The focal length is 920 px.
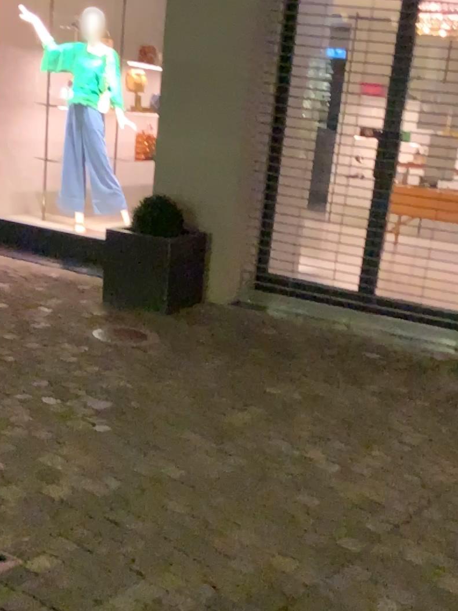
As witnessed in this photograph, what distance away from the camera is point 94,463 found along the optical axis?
11.7 feet

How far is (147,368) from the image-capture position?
4.73m

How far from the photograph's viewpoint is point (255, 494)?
11.2ft

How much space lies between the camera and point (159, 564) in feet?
9.34

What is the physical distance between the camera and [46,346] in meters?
4.94

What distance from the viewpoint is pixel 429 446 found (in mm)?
4082

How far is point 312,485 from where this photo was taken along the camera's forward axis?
354cm
